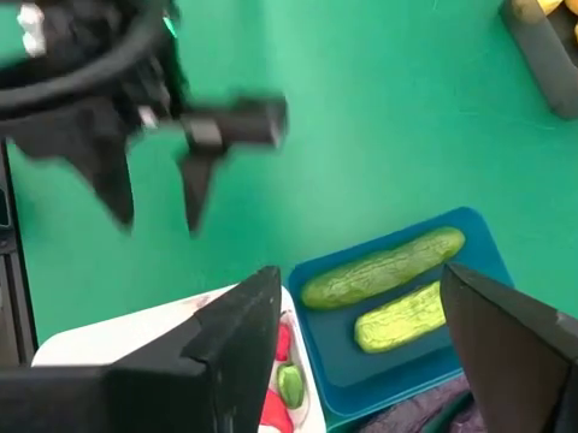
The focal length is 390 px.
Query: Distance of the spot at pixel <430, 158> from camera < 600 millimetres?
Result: Yes
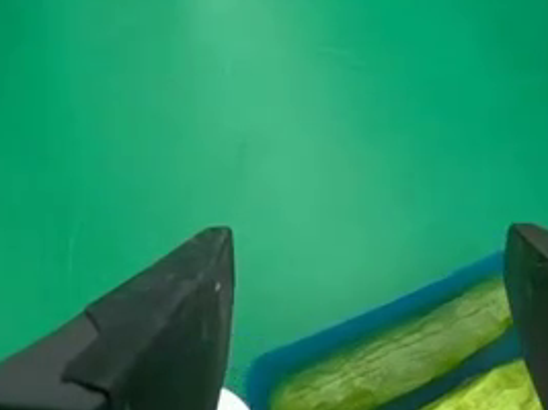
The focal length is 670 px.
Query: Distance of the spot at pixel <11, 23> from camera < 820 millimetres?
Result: Yes
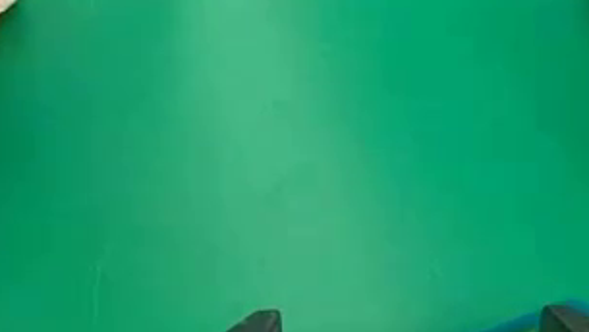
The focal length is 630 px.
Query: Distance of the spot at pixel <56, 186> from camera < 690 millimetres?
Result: Yes
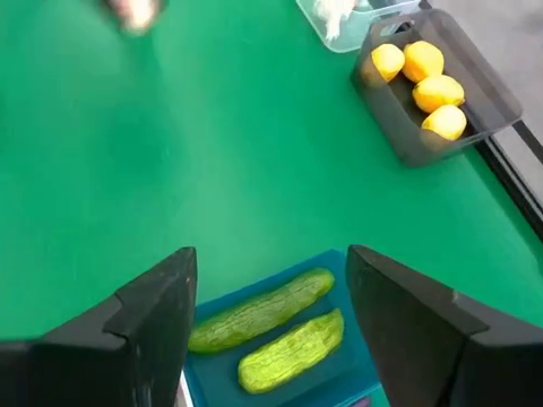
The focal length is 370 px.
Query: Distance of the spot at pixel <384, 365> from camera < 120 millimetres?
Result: Yes
